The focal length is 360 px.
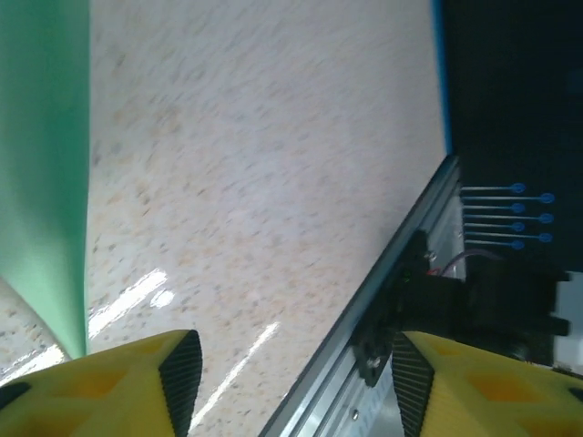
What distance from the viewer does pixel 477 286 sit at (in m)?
0.32

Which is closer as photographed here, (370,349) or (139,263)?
(139,263)

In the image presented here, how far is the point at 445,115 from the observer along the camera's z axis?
539 mm

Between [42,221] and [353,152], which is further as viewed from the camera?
[353,152]

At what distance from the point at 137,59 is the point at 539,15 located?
53.0 cm

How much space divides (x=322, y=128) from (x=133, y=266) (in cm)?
17.1

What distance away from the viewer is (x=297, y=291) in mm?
254

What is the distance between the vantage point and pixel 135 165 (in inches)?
6.03

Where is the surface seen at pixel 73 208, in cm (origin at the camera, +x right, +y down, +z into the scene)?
(-8.3, -0.3, 13.4)

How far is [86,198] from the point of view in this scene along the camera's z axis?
138mm

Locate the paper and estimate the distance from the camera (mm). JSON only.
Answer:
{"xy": [41, 164], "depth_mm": 125}

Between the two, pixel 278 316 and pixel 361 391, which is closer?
pixel 278 316

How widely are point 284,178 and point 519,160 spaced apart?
0.48 m

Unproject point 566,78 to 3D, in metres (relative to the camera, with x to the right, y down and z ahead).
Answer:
(0.369, -0.187, 0.471)

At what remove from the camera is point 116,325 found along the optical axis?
15.0 cm

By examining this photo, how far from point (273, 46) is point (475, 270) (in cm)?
27.4

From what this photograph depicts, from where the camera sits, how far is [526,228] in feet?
1.95

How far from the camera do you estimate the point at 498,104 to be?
1.727ft
